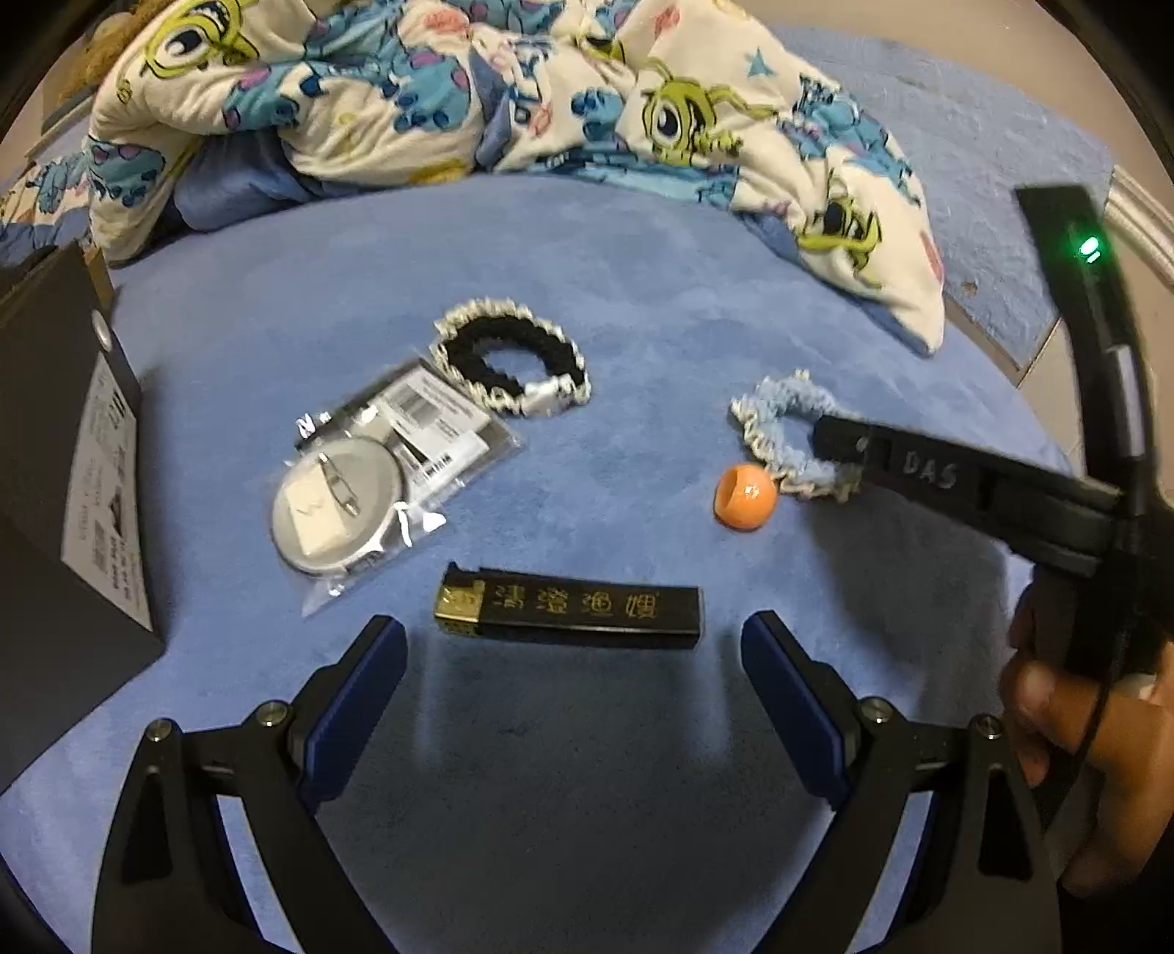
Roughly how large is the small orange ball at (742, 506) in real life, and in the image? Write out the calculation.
Physical span ≈ 2.4 cm
Edge pixels: (736, 529), (755, 464)
Apparent span = √((755 − 736)² + (529 − 464)²) = 68 px
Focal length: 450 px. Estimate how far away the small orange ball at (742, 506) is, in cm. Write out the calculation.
Distance = focal length × physical span ÷ apparent span = 450 × 2.4 ÷ 68 = 15.9 cm
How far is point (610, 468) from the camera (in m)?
0.17
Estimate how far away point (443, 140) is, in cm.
39.2
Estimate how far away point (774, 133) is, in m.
0.37
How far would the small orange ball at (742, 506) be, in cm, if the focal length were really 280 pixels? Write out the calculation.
Distance = focal length × physical span ÷ apparent span = 280 × 2.4 ÷ 68 = 9.9 cm
